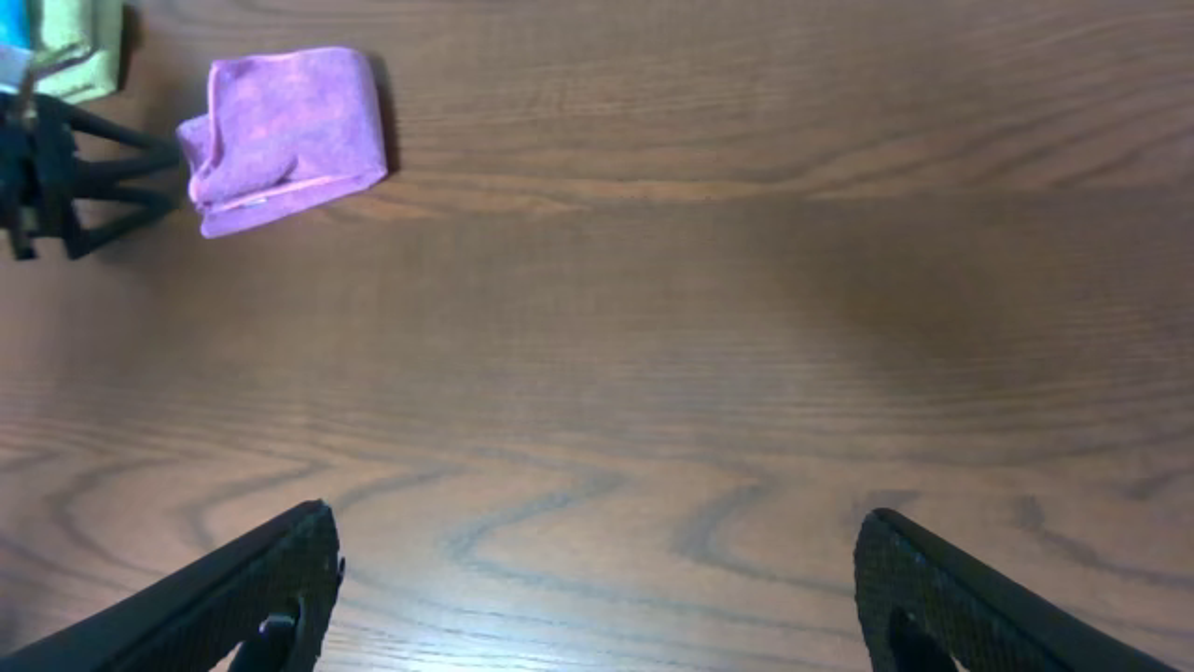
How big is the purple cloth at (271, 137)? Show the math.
Actual size: about 14.8 cm
Edge pixels: (187, 154), (378, 117)
Apparent size = sqrt((378 - 187)^2 + (154 - 117)^2) = 195 px
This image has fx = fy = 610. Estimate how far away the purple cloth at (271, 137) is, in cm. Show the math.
Distance = focal length * actual size / apparent size = 610 * 14.8 / 195 = 46.3 cm
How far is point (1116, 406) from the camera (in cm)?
31.5
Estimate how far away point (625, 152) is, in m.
0.424
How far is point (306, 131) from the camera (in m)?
0.442
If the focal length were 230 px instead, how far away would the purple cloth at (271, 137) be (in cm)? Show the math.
Distance = focal length * actual size / apparent size = 230 * 14.8 / 195 = 17.5 cm
